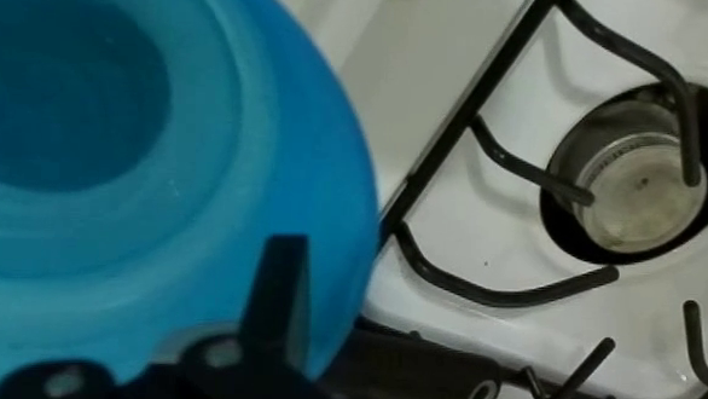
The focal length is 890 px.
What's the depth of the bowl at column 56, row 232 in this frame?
18.4 centimetres
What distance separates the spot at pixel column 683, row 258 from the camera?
42.3 centimetres
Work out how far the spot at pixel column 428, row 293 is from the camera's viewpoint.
39.4 centimetres
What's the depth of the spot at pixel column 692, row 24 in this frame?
36.0 centimetres
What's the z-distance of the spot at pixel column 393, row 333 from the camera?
39.1 centimetres
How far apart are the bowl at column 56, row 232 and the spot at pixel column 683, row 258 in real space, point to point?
32.6 centimetres
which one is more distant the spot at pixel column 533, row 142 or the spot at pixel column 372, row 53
The spot at pixel column 533, row 142
